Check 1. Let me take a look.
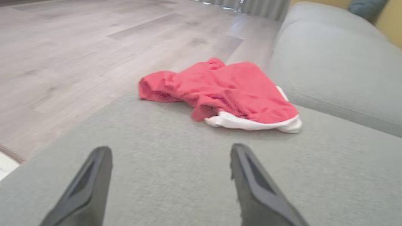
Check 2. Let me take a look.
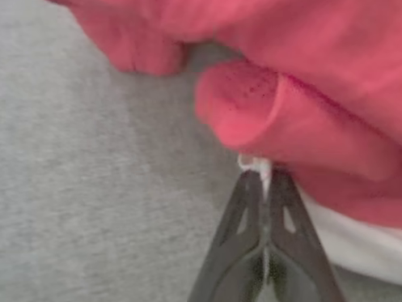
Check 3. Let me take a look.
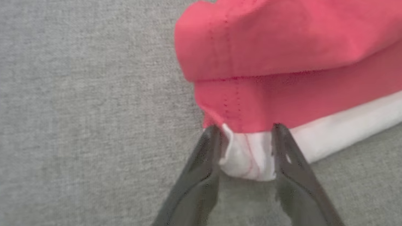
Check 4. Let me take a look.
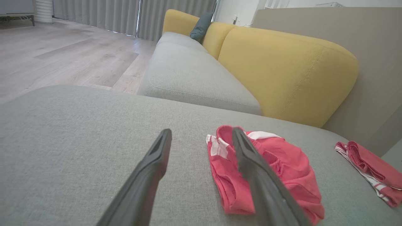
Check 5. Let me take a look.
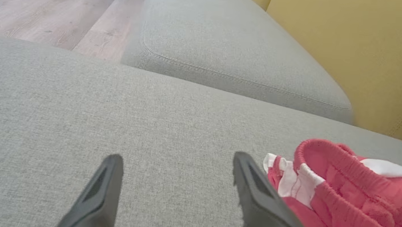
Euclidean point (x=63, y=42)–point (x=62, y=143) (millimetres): 1166
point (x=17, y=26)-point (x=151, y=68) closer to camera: point (x=151, y=68)
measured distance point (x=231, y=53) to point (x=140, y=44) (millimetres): 203
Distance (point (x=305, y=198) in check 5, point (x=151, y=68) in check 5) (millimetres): 427
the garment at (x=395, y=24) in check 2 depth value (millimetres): 76
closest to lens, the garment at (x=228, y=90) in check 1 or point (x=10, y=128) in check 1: garment at (x=228, y=90) in check 1
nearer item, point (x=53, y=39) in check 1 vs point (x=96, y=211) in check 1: point (x=96, y=211) in check 1
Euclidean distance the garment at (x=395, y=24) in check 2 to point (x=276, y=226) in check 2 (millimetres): 48
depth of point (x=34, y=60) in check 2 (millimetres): 155
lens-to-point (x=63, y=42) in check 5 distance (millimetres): 1221
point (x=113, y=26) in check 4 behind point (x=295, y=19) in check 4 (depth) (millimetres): 1972
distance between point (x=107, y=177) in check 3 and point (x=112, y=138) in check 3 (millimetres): 15
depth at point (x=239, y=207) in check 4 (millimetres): 176
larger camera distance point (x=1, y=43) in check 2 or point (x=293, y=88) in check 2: point (x=1, y=43) in check 2
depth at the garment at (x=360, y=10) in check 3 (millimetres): 100
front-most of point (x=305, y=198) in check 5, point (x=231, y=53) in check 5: point (x=305, y=198) in check 5
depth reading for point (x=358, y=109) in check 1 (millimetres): 679
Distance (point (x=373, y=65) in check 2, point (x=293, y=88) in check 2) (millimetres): 17
